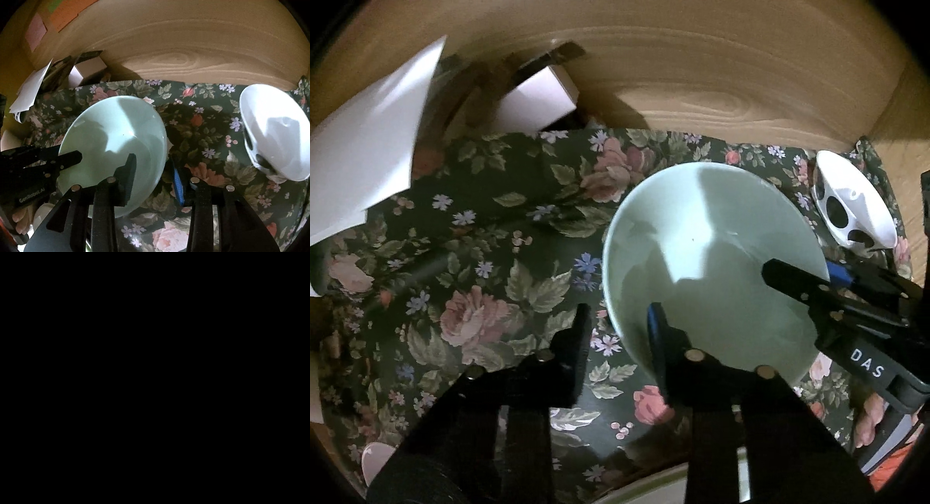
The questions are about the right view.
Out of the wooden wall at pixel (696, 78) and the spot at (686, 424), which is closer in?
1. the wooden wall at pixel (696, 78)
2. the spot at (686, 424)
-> 2. the spot at (686, 424)
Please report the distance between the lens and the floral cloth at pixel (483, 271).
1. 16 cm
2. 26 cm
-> 1. 16 cm
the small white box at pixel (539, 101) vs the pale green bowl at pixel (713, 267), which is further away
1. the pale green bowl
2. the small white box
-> 1. the pale green bowl
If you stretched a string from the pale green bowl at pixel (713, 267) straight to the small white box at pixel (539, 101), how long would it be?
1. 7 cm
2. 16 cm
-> 2. 16 cm
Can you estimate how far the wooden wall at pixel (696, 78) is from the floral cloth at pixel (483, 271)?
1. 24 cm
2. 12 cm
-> 1. 24 cm
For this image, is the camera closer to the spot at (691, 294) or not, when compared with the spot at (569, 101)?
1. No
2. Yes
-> 1. No
